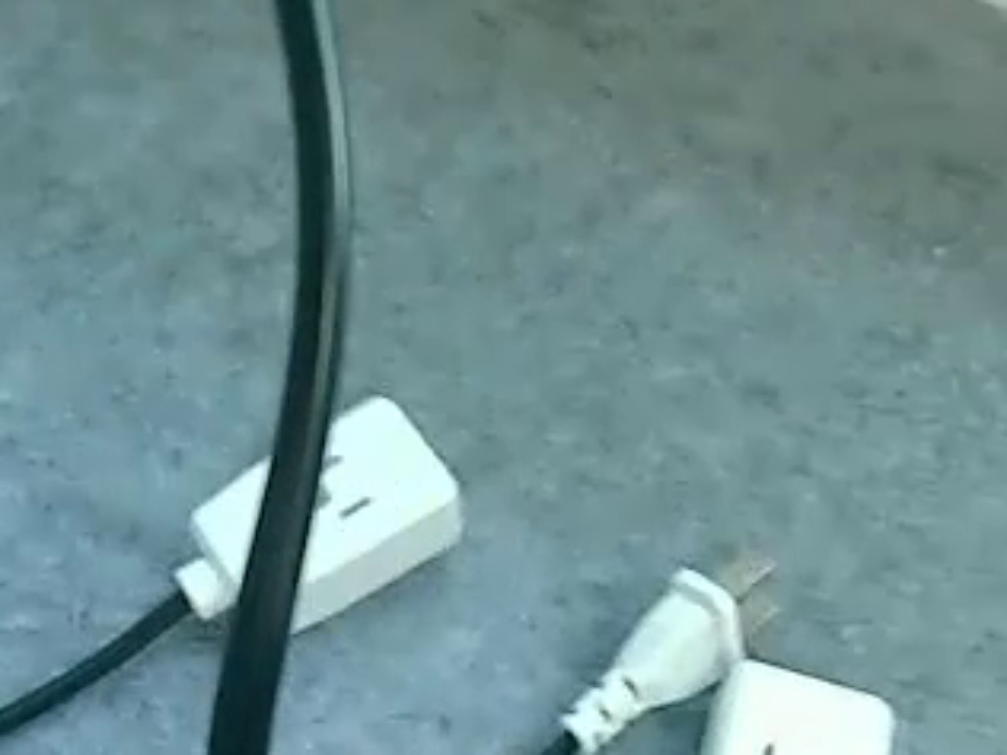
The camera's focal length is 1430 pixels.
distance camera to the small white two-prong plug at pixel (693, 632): 27 cm
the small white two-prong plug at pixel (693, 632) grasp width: 2 cm
